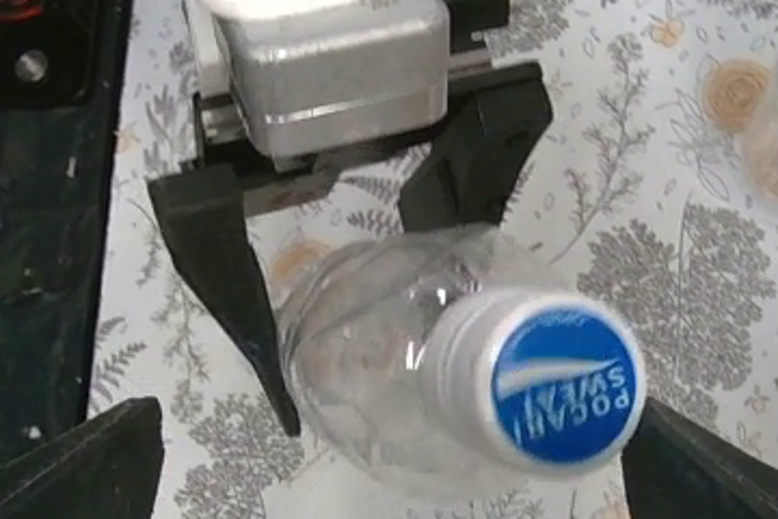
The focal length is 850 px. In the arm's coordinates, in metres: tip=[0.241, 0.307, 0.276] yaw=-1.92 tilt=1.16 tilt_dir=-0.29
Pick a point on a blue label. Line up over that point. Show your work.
Blue label: pixel (560, 383)
Where the gripper would land: (402, 433)
Gap right in the image ≈ 0.029 m
Gap up in the image ≈ 0.002 m
Image right, in the arm's axes = (cos(yaw), sin(yaw)) = (cos(-1.92), sin(-1.92)) = (-0.342, -0.940)
Image up, in the arm's axes = (-sin(yaw), cos(yaw)) = (0.940, -0.342)
Move = gap right · image right + gap up · image up = 0.029 · (-0.342, -0.940) + 0.002 · (0.940, -0.342) = (-0.008, -0.028) m
Goal = tip + move = (0.241, 0.307) + (-0.008, -0.028) = (0.233, 0.279) m
Length of the move = √((-0.008)² + (-0.028)²) = 0.029 m
Lined up before moving (within 0.02 m)? 0.029 ≥ 0.02, so no
